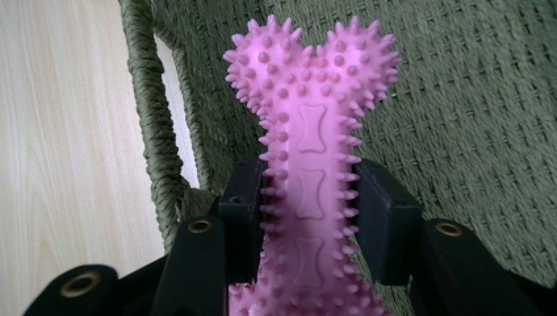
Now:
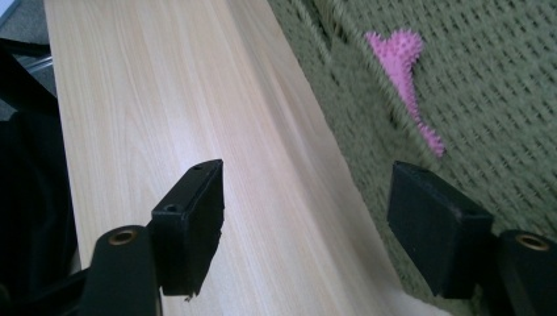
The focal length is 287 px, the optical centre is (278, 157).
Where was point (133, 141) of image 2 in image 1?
[35, 185]
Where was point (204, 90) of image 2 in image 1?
[113, 134]
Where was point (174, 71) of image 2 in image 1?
[82, 104]
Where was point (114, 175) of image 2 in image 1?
[14, 222]
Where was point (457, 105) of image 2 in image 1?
hidden
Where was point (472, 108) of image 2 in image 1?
hidden
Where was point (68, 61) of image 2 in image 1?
out of view
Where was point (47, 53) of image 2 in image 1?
out of view
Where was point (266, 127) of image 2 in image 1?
hidden
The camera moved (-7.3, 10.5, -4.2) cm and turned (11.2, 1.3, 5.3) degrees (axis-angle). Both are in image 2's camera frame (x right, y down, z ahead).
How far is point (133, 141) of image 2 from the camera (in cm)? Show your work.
Match in image 1: (35, 185)
Lens distortion: small
Without the rotation = (35, 185) rotated by (-11.2, -1.3, -5.3) degrees = (18, 269)
Parallax in y = 269 - 141 = 128 px
Pixels from centre = 269 - 157 = 112 px
Depth = (focal length × move down - pixels from centre × move ahead) / parallax = (287 × 10.5 - 112 × (-4.2)) / 128 = (3013.5 - (-470.4)) / 128 = 3483.9 / 128 = 27.2 cm
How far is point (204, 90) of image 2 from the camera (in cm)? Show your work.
Match in image 1: (113, 134)
Lens distortion: small
Without the rotation = (113, 134) rotated by (-11.2, -1.3, -5.3) degrees = (104, 206)
Parallax in y = 206 - 90 = 116 px
Pixels from centre = 206 - 157 = 49 px
Depth = (focal length × move down - pixels from centre × move ahead) / parallax = (287 × 10.5 - 49 × (-4.2)) / 116 = (3013.5 - (-205.8)) / 116 = 3219.3 / 116 = 27.8 cm
